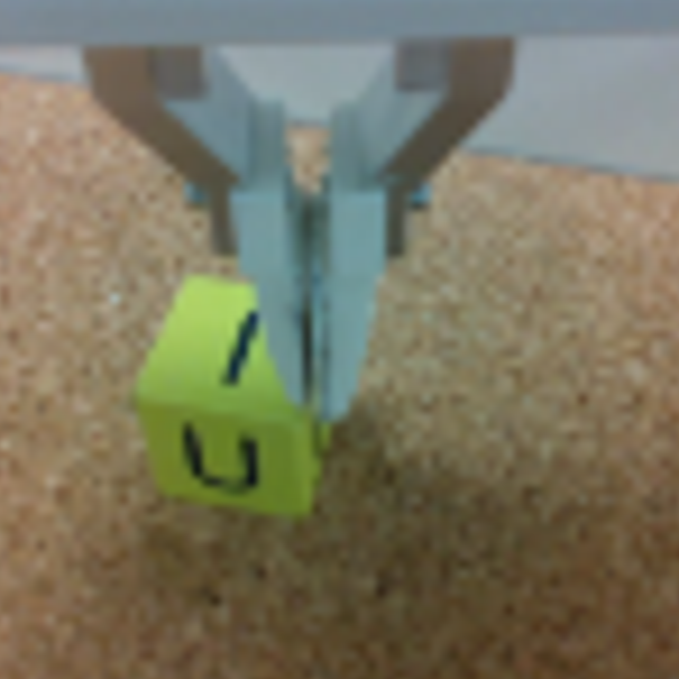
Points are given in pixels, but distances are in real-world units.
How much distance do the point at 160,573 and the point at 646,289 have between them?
143mm

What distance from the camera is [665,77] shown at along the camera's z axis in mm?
303

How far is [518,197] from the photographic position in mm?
277

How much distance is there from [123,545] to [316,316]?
6.9 cm

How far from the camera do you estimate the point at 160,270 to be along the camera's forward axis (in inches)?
10.11

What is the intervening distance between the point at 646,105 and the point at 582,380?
0.356 ft

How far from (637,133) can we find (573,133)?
0.019 metres

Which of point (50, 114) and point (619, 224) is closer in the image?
point (619, 224)

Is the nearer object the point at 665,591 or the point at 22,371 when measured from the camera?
the point at 665,591

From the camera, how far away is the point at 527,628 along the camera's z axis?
0.192 metres

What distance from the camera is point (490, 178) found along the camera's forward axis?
283mm

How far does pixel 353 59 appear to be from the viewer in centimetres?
30.8

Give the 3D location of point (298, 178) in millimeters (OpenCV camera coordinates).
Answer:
(-12, -47, 282)

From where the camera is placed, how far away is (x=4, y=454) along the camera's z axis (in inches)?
8.57

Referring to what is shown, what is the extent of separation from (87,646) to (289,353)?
71 millimetres

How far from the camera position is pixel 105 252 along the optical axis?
0.261 metres

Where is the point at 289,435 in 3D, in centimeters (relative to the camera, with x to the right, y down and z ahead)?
(-1.0, 1.8, 18.4)

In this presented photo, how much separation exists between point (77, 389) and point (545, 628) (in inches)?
4.68

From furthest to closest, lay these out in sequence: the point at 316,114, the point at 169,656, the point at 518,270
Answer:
the point at 316,114
the point at 518,270
the point at 169,656

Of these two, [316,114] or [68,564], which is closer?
[68,564]

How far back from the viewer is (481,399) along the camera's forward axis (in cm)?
22.9

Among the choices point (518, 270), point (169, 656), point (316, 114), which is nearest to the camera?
point (169, 656)

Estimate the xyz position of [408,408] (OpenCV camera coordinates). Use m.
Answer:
(0.016, 0.016, 0.227)
